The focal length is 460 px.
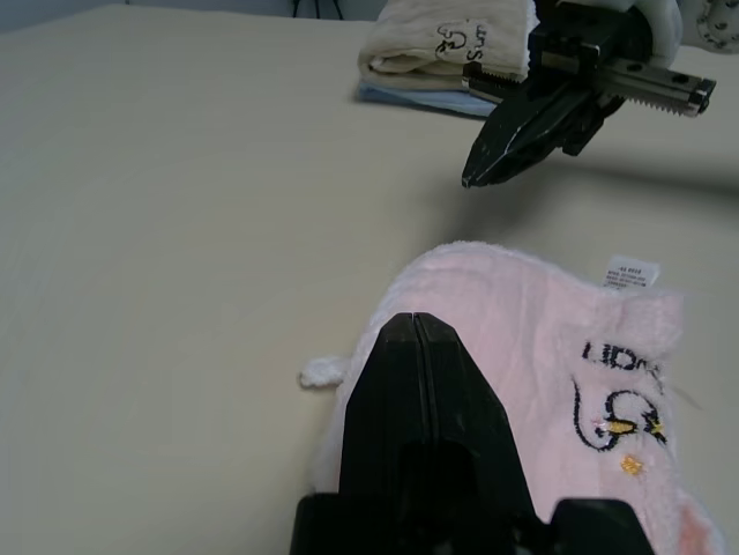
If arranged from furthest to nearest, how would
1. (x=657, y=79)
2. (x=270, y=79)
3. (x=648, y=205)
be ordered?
(x=270, y=79) > (x=648, y=205) > (x=657, y=79)

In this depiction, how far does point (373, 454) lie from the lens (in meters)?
0.075

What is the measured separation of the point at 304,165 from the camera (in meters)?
0.405

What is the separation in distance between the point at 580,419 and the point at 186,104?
20.34 inches

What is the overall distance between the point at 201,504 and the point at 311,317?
114 millimetres

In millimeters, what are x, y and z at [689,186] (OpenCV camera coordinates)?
(259, -78, 365)

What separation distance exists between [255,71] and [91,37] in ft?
1.144

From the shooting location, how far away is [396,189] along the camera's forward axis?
0.373 meters

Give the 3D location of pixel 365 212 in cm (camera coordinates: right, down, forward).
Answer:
(-0.3, -5.5, 35.1)

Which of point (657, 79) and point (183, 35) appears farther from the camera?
point (183, 35)

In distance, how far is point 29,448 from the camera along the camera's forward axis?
218 mm

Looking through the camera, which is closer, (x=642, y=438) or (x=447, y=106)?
(x=642, y=438)

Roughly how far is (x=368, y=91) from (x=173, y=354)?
37.4cm

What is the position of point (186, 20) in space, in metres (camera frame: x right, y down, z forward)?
(-0.310, -0.447, 0.767)

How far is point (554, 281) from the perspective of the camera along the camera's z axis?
0.624 feet

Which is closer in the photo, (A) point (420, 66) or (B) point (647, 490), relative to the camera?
(B) point (647, 490)

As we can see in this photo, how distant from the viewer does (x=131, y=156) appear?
1.406ft

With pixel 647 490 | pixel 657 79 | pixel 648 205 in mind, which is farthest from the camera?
pixel 648 205

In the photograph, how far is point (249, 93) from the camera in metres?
0.533

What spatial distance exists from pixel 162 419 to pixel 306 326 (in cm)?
8.9

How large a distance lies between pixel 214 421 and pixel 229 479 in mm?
32

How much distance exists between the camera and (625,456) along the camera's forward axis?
165 mm

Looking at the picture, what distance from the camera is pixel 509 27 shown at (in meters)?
0.436
